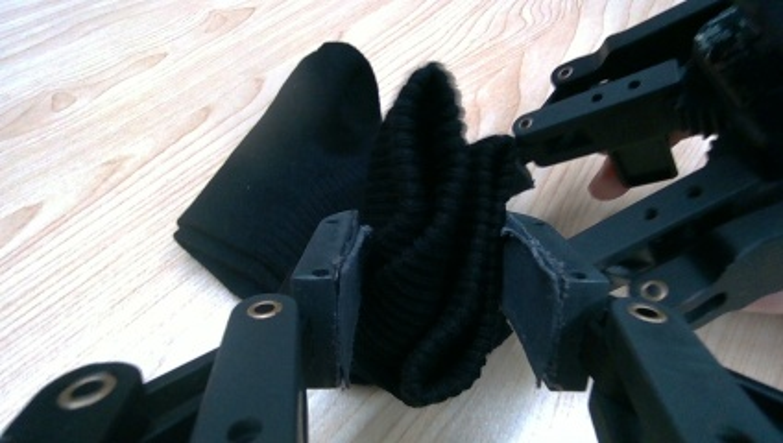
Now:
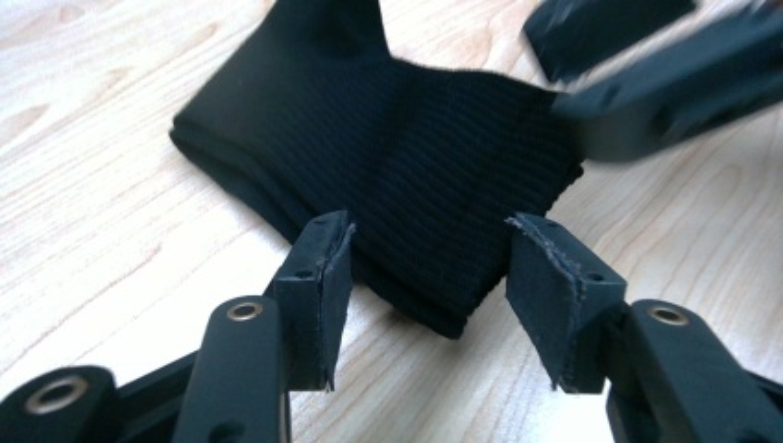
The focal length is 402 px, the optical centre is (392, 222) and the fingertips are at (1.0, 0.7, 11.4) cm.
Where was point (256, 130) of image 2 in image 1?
[266, 238]
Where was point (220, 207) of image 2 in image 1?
[225, 308]
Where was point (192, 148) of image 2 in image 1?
[199, 252]
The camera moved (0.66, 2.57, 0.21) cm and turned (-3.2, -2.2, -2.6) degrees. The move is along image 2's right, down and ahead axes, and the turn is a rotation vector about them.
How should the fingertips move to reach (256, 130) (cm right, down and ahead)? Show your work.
In image 1: (266, 238)
Lens distortion: small
Corrected for the turn = (266, 238) rotated by (3.2, 2.2, 2.6) degrees = (283, 210)
Parallax in y = 210 − 130 = 80 px
Pixels from centre = 210 − 222 = -12 px
Depth = (focal length × move down − pixels from centre × move ahead) / parallax = (402 × 2.57 − (-12) × 0.21) / 80 = (1033.14 − (-2.52)) / 80 = 1035.66 / 80 = 12.9 cm
Right of the camera = (x − centre x) × depth / focal length = (256 − 392) × 12.9 / 402 = -4.4 cm
Down from the camera = (y − centre y) × depth / focal length = (130 − 222) × 12.9 / 402 = -3.0 cm
Offset = (right, down, depth) − fingertips = (-4.4, -3.0, 12.9) − (1.0, 0.7, 11.4) = (-5.4, -3.7, 1.5) cm
Between the fingers? no
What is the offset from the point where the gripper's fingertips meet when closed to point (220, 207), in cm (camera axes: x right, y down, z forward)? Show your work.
In image 1: (225, 308)
Lens distortion: small
Corrected for the turn = (225, 308) rotated by (3.2, 2.2, 2.6) degrees = (241, 277)
Parallax in y = 277 − 207 = 70 px
Pixels from centre = 277 − 222 = 55 px
Depth = (focal length × move down − pixels from centre × move ahead) / parallax = (402 × 2.57 − 55 × 0.21) / 70 = (1033.14 − 11.55) / 70 = 1021.59 / 70 = 14.6 cm
Right of the camera = (x − centre x) × depth / focal length = (220 − 392) × 14.6 / 402 = -6.2 cm
Down from the camera = (y − centre y) × depth / focal length = (207 − 222) × 14.6 / 402 = -0.5 cm
Offset = (right, down, depth) − fingertips = (-6.2, -0.5, 14.6) − (1.0, 0.7, 11.4) = (-7.2, -1.2, 3.2) cm
Between the fingers? no
